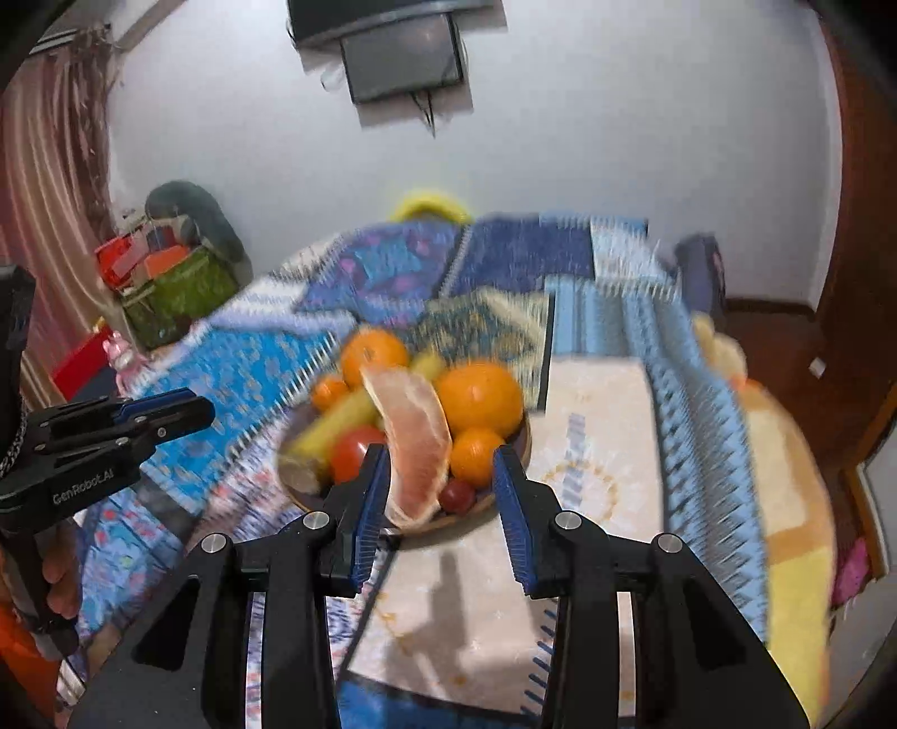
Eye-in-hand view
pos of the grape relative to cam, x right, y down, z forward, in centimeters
(1.1, 7.0, 18.9)
